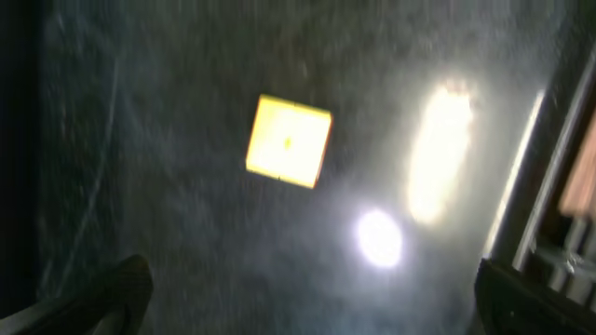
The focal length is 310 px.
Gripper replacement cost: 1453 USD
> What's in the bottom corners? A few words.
Dark gripper fingertips
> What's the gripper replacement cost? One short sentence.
The gripper replacement costs 1453 USD.
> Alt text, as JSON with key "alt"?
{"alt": "Blurry view of a pale yellow square on a dark, shiny surface with bright reflections"}
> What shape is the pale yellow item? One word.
Square
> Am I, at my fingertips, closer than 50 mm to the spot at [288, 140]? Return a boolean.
false
